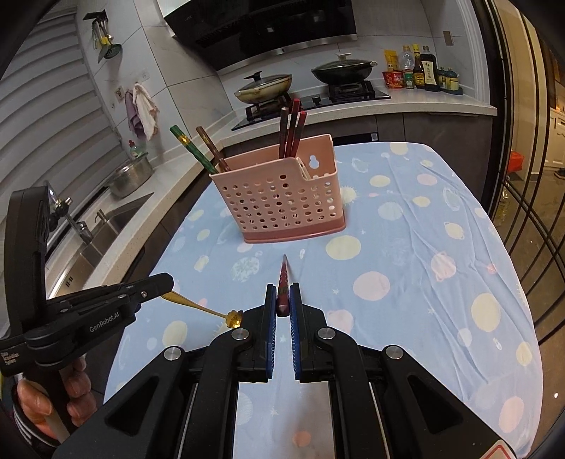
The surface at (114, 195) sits 86.9 cm from the camera.
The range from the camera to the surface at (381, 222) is 33.5 cm.
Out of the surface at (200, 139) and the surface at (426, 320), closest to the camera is the surface at (426, 320).
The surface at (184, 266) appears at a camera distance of 40.2 cm.
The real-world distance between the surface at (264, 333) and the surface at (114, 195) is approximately 119.8 cm.
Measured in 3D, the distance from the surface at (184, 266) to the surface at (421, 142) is 98.0 cm.
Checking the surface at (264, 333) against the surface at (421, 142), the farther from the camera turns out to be the surface at (421, 142).
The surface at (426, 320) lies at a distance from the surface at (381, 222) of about 17.8 cm.
